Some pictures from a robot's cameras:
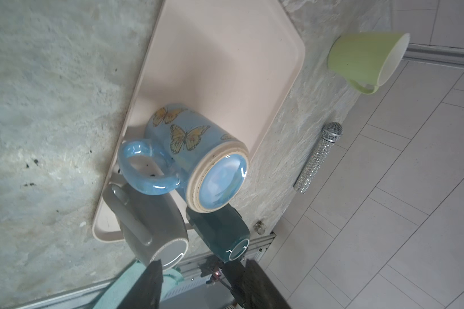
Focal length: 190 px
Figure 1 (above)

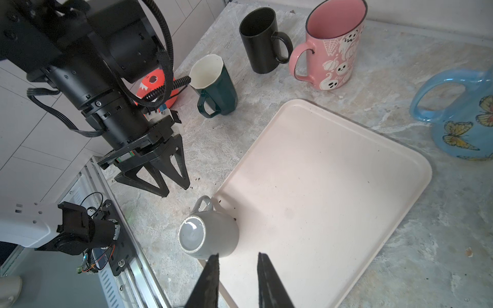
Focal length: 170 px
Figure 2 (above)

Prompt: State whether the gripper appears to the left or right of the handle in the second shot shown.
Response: left

